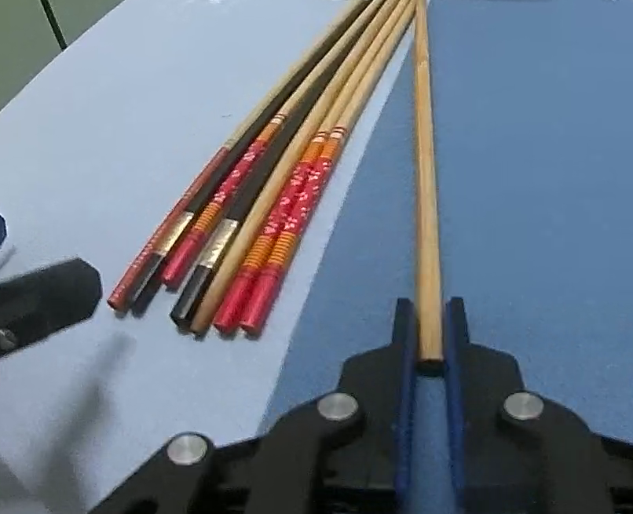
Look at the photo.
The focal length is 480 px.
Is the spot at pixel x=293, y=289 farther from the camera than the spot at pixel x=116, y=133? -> no
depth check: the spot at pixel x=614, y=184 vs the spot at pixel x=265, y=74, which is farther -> the spot at pixel x=265, y=74
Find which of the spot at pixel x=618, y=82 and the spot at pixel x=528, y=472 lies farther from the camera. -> the spot at pixel x=618, y=82
